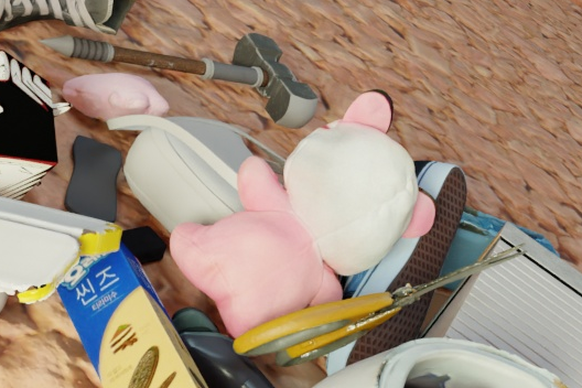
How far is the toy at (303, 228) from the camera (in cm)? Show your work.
Edges: (193, 284), (413, 158)
Real size across the view ≈ 19.9 cm
Size in the image = √((413 − 193)² + (284 − 158)²) = 254 px
Focal length ≈ 1010 px
Depth = focal length × real size ÷ size in the image = 1010 × 19.9 ÷ 254 = 79.1 cm
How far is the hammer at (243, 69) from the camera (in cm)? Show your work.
Edges: (44, 39), (307, 122)
Real size across the view ≈ 30.5 cm
Size in the image = √((307 − 44)² + (122 − 39)²) = 276 px
Depth = focal length × real size ÷ size in the image = 1010 × 30.5 ÷ 276 = 111.6 cm
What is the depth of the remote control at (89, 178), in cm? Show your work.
Edges: (98, 140), (88, 216)
Real size across the view ≈ 6.6 cm
Size in the image = √((98 − 88)² + (216 − 140)²) = 77 px
Depth = focal length × real size ÷ size in the image = 1010 × 6.6 ÷ 77 = 86.6 cm
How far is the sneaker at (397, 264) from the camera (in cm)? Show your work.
Edges: (435, 160), (365, 358)
Real size across the view ≈ 18.5 cm
Size in the image = √((435 − 365)² + (358 − 160)²) = 210 px
Depth = focal length × real size ÷ size in the image = 1010 × 18.5 ÷ 210 = 89.0 cm
